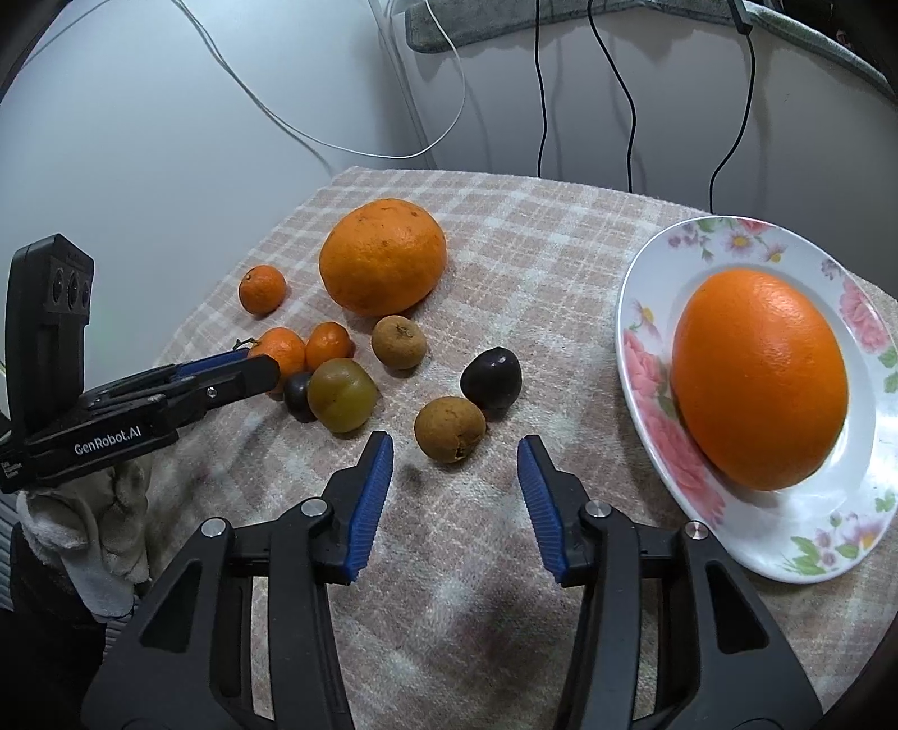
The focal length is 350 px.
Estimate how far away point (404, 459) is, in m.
0.144
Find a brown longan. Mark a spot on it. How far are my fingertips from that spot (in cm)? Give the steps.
Where the fingertips would meet: pixel (454, 450), depth ≈ 12.9 cm
Brown longan: pixel (449, 429), depth ≈ 12.5 cm
Ahead = object depth - fingertip depth = 12.5 - 12.9 = -0.4 cm
Right of the fingertips ≈ -0.2 cm
Down from the fingertips ≈ -0.9 cm
Straight-line distance = sqrt(ahead^2 + right^2 + down^2) = sqrt((-0.4)^2 + (-0.2)^2 + (-0.9)^2) = 1.0 cm
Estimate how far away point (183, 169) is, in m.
0.229
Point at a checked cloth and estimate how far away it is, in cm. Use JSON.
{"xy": [505, 561], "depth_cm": 10.7}
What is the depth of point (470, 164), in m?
0.488
